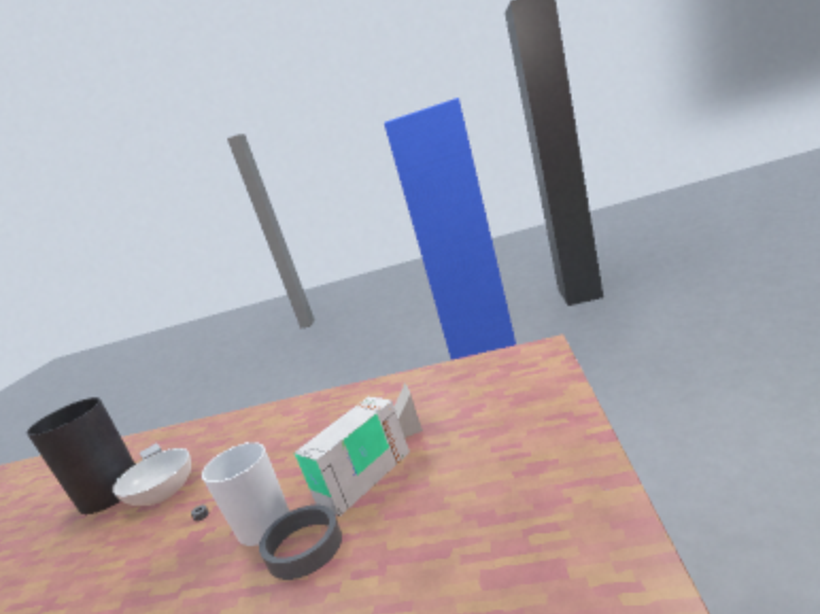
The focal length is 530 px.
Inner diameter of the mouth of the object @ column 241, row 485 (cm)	7.4 centimetres
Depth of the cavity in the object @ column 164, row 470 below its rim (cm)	3.2 centimetres
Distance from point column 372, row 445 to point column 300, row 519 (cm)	12.5 centimetres
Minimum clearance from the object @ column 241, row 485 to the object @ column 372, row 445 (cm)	3.2 centimetres
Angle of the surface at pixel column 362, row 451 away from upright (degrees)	0 degrees
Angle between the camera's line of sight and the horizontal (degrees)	17 degrees
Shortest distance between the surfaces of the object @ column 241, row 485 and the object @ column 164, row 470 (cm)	16.4 centimetres
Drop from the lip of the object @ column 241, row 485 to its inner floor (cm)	9.7 centimetres
